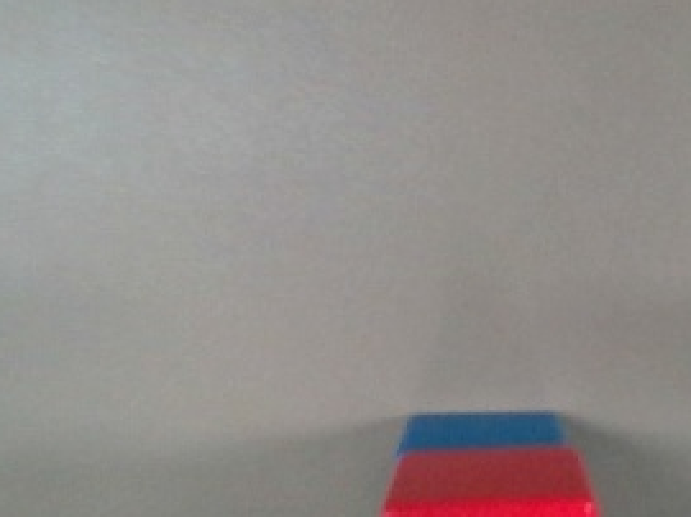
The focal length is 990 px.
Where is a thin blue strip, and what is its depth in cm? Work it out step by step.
Location: (482, 433)
Endpoints: (404, 436), (562, 425)
Size in the image = √((562 - 404)² + (436 - 425)²) = 158 px
Actual size ≈ 4.9 cm
Depth = focal length · actual size / size in the image = 990 · 4.9 / 158 = 30.7 cm
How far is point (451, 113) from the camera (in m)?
0.33
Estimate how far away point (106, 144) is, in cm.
33.6
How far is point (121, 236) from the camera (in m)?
0.34
